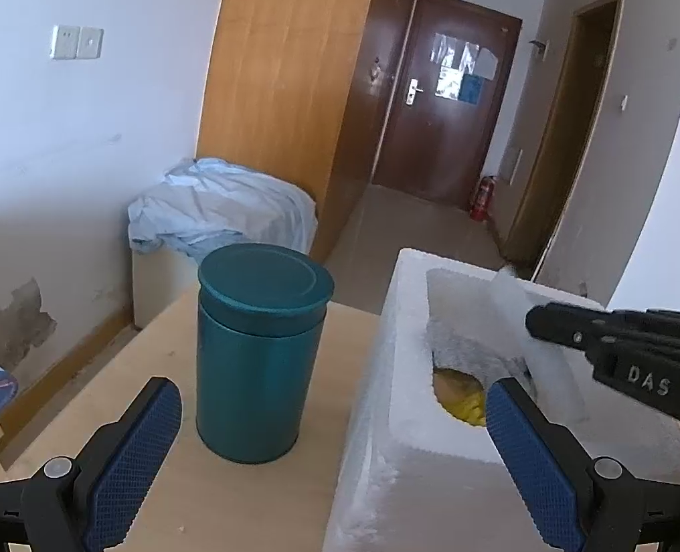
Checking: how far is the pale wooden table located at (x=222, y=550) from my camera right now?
21.1 cm
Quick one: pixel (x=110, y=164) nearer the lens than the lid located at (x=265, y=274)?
no
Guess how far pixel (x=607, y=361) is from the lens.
13.1 cm
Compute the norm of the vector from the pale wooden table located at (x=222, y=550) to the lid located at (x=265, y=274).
18.2 cm
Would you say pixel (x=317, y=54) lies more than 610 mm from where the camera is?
yes
